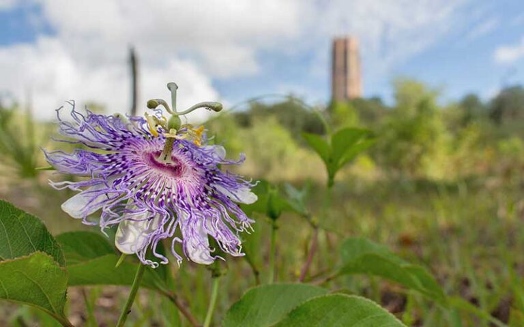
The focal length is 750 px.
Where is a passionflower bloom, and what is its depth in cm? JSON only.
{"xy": [153, 183], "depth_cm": 26.0}
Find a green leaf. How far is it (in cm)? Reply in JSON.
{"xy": [103, 263], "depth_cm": 26.6}
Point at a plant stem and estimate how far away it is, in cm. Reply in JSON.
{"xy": [272, 253], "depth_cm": 30.8}
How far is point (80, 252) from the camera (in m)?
0.28
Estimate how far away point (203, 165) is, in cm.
26.6
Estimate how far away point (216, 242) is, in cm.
26.0
